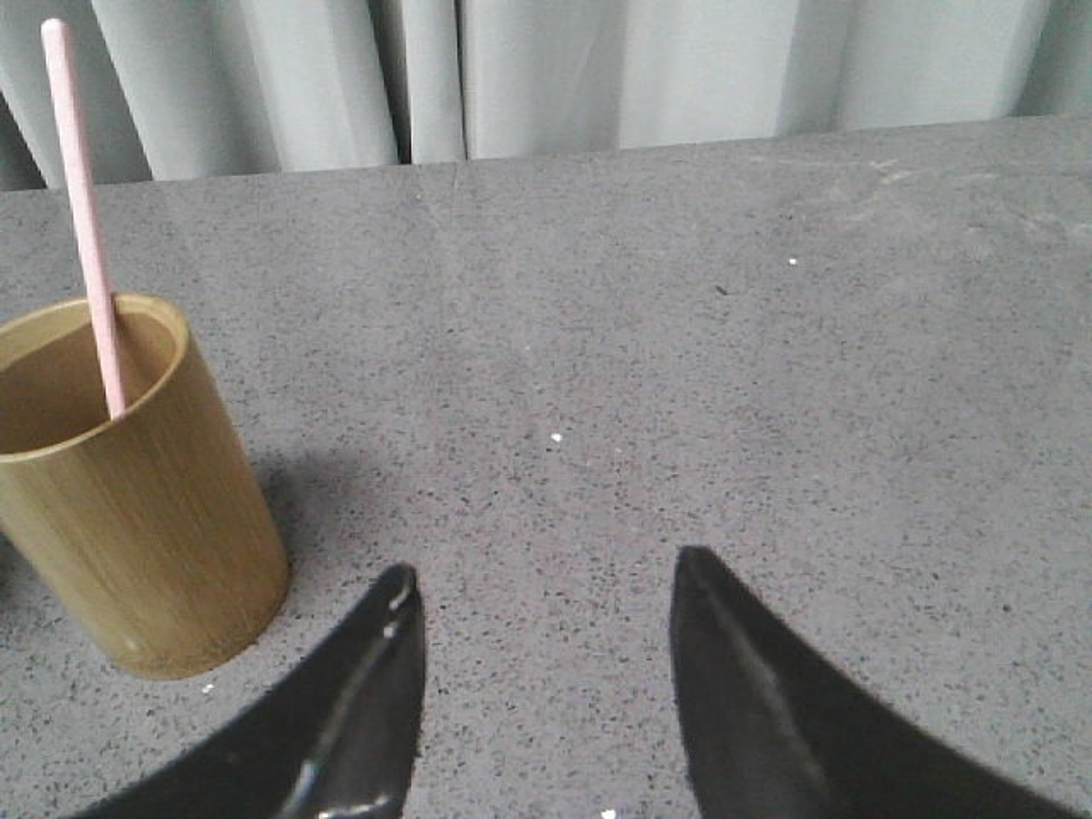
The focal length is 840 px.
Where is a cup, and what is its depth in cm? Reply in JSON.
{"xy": [139, 512], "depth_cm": 26.9}
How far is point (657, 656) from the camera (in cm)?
32.5
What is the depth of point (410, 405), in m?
0.44
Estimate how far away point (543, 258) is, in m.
0.54
